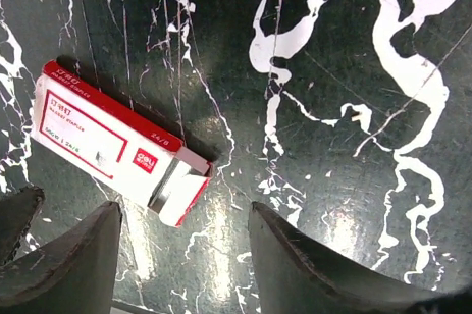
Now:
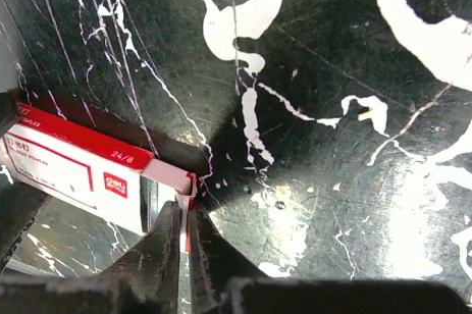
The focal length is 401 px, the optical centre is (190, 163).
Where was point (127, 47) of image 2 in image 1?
[184, 57]
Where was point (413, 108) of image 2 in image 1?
[388, 114]
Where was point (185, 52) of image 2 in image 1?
[231, 64]
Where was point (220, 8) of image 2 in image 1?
[266, 35]
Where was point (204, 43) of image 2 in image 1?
[248, 58]
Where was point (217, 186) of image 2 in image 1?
[232, 174]
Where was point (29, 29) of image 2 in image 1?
[99, 36]
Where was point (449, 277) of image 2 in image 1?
[402, 248]
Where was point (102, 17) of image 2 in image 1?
[169, 33]
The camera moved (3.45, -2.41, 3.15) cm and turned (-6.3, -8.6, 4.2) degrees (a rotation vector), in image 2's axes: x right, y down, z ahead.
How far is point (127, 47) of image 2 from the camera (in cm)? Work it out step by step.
Same point in image 1: (184, 57)
Lens distortion: small
Corrected for the turn = (184, 57) rotated by (6.3, 8.6, -4.2) degrees = (236, 6)
Disparity in x = 236 − 127 = 109 px
Pixels from centre = 236 − 190 = 46 px
Depth = (focal length × move right − pixels from centre × move ahead) / disparity = (401 × 3.45 − 46 × 3.15) / 109 = (1383.45 − 144.9) / 109 = 1238.55 / 109 = 11.4 cm
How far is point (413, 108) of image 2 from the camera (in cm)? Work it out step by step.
Same point in image 1: (388, 114)
Lens distortion: small
Corrected for the turn = (388, 114) rotated by (6.3, 8.6, -4.2) degrees = (469, 43)
Disparity in y = 43 − 108 = -65 px
Pixels from centre = 43 − 163 = -120 px
Depth = (focal length × move down − pixels from centre × move ahead) / disparity = (401 × (-2.41) − (-120) × 3.15) / (-65) = (-966.41 − (-378)) / (-65) = -588.41 / (-65) = 9.1 cm
